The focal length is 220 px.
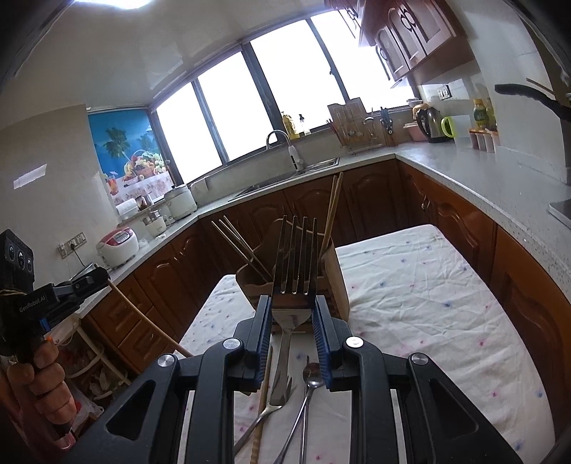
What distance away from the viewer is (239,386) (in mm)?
65

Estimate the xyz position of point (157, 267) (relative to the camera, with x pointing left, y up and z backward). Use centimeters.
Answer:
(79.8, -13.7, -114.6)

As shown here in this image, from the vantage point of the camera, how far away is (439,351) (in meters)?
0.22

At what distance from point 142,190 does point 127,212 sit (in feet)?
1.38

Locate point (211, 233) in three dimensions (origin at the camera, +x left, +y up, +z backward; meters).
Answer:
(0.600, 0.087, -1.602)

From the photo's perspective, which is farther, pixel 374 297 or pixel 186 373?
pixel 374 297

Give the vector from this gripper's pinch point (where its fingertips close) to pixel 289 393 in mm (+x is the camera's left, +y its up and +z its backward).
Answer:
(2, -170, -125)

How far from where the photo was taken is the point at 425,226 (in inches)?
19.34

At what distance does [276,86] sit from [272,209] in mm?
1230

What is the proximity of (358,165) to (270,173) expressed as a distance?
0.92m

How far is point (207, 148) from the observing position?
2.04 metres

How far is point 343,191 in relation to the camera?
124.5 cm

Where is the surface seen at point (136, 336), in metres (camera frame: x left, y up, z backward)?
(0.826, -0.492, -0.896)

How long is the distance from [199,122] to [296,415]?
2.46 metres

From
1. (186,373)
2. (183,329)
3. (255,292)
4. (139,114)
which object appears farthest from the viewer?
(139,114)

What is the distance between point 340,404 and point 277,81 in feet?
7.14

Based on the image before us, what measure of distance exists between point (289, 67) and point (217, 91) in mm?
762

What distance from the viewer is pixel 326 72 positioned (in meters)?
1.47

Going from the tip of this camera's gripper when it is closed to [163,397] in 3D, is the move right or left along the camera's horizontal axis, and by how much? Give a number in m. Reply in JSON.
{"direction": "left", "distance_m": 0.039}

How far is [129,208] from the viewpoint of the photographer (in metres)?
1.49

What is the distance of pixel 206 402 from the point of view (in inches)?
1.87

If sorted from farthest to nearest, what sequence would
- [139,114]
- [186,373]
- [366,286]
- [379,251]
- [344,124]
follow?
1. [139,114]
2. [344,124]
3. [379,251]
4. [366,286]
5. [186,373]

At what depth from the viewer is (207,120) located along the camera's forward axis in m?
1.88

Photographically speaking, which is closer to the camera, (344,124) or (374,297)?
(374,297)

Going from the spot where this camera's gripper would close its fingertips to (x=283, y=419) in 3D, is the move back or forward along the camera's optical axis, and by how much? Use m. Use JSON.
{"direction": "forward", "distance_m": 0.091}

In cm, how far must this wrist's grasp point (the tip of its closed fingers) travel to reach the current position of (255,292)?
21.7

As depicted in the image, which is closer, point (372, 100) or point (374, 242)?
point (374, 242)
